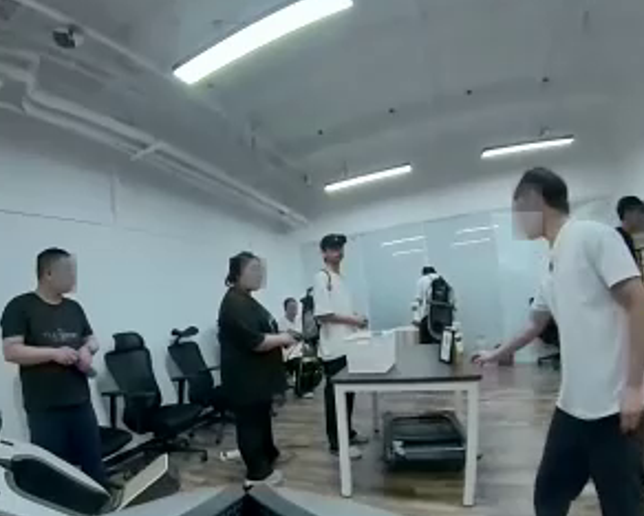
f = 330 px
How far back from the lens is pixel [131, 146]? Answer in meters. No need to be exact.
Approximately 2.6 m.

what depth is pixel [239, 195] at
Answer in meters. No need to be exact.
That's 4.2 m.

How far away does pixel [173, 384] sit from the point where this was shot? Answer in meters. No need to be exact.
Roughly 2.9 m from the viewpoint.

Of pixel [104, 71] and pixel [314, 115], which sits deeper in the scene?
That would be pixel [314, 115].

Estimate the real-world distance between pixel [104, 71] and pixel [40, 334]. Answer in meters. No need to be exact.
They're about 2.3 m apart.

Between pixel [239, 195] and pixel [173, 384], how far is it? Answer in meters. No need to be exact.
About 2.5 m.

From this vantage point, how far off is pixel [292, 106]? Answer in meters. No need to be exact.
It's about 4.3 m away.

